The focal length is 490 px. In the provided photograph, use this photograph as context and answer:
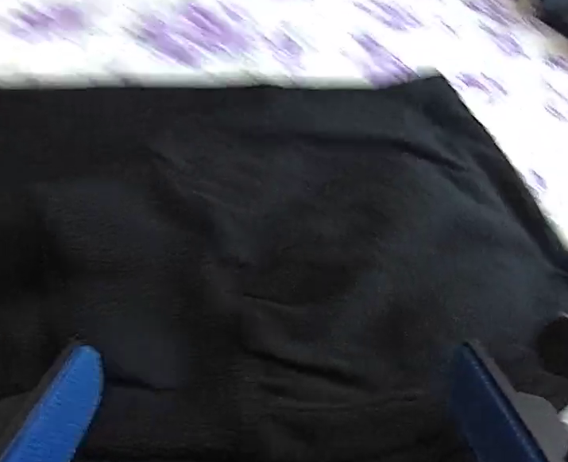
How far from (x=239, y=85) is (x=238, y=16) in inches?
3.46

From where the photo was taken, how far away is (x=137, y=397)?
13.0 centimetres

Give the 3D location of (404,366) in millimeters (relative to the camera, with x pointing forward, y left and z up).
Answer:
(157, -41, -45)

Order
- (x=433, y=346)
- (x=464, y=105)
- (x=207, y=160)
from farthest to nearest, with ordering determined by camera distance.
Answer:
1. (x=464, y=105)
2. (x=207, y=160)
3. (x=433, y=346)

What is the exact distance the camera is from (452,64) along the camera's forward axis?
316 millimetres

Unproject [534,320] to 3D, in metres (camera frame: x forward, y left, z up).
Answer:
(0.176, -0.101, -0.036)

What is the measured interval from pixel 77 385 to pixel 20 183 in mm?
94

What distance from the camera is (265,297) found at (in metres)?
0.159

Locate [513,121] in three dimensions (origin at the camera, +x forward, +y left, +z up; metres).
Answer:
(0.287, -0.149, 0.070)

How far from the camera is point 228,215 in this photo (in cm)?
17.6

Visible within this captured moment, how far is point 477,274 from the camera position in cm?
18.7

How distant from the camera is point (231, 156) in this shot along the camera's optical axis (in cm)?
19.5

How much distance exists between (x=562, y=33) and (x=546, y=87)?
0.174 meters

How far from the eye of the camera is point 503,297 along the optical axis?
0.597ft

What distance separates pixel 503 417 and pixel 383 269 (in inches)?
3.84

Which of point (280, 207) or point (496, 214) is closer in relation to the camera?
point (280, 207)

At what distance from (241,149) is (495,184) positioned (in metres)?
0.128

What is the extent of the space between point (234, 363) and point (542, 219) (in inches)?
6.67

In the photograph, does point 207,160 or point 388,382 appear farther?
point 207,160

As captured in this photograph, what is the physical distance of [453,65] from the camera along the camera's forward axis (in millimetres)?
315

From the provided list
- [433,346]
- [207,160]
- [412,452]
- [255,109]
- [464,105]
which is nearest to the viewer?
[412,452]

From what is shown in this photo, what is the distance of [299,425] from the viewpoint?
0.450 ft

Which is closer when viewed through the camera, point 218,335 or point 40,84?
point 218,335
